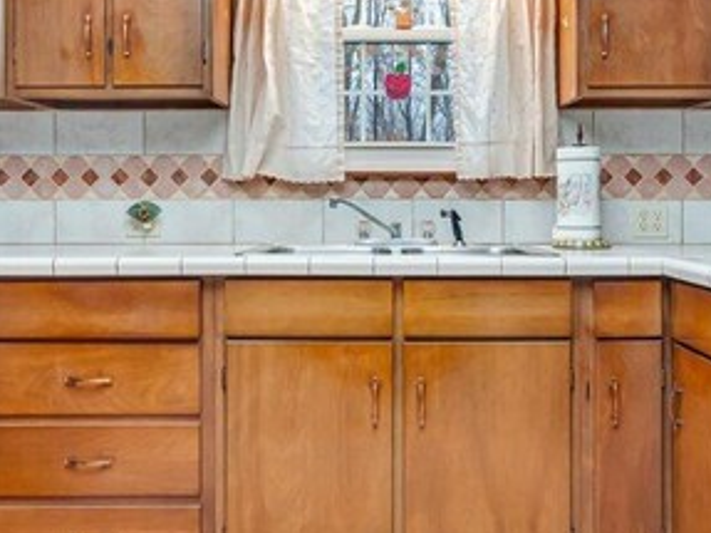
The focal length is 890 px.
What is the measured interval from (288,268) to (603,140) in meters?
1.17

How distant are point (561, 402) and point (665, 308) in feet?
1.12

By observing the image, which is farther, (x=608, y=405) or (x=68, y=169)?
(x=68, y=169)

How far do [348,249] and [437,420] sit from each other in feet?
2.23

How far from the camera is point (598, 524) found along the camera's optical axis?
221 cm

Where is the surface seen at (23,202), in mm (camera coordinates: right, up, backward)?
(-1036, 205, -2822)

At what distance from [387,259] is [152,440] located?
0.73 m

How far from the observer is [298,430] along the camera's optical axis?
2231mm

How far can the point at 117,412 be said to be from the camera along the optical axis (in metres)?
2.25

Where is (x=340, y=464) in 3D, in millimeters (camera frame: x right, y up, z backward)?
(-35, -483, -2232)

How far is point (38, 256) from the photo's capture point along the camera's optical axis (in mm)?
2232

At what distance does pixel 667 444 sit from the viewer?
2180mm

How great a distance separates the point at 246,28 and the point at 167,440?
1240mm

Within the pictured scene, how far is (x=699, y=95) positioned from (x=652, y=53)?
18cm

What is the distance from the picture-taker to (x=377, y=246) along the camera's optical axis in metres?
2.71

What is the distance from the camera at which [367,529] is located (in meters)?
2.24

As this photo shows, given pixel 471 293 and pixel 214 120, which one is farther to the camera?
pixel 214 120

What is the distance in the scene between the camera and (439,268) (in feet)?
7.12

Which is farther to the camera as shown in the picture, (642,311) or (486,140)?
(486,140)

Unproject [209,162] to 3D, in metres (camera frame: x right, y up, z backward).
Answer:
(-0.46, 0.33, -2.80)

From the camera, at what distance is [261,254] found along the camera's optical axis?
7.55 ft
